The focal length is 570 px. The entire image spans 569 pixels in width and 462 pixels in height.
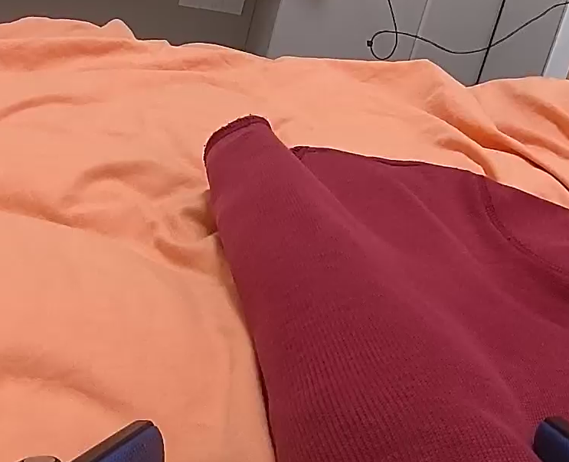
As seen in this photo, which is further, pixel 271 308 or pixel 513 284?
pixel 513 284

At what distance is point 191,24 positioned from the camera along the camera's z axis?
7.111 feet

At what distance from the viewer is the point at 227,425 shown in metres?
0.164

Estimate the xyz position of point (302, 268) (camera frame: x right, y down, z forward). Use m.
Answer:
(0.006, 0.012, 0.185)

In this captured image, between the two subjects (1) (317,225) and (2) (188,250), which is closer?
(1) (317,225)

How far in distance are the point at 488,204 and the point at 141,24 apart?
2.121 meters

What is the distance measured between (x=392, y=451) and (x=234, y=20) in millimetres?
2263

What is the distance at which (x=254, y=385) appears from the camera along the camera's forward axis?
7.19 inches

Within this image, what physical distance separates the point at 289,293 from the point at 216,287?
0.058m

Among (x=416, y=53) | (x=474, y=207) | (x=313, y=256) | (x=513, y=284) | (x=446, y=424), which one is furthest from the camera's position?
(x=416, y=53)

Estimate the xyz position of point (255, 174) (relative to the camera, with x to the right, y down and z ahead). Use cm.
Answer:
(-1.2, -2.3, 23.5)

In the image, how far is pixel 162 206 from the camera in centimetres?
30.2

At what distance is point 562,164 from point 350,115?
19.0 centimetres

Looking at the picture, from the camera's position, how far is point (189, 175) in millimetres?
327

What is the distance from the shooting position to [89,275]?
219mm

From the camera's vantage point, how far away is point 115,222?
276 millimetres

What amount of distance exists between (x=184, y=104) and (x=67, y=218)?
0.594 ft

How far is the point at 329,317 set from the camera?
164 millimetres

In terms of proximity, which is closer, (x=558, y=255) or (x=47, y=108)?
(x=558, y=255)

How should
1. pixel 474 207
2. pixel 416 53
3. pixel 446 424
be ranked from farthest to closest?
pixel 416 53 → pixel 474 207 → pixel 446 424

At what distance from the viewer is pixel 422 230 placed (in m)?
0.243

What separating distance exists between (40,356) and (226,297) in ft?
0.263

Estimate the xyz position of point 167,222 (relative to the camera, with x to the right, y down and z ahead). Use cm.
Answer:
(-5.8, -0.5, 28.5)
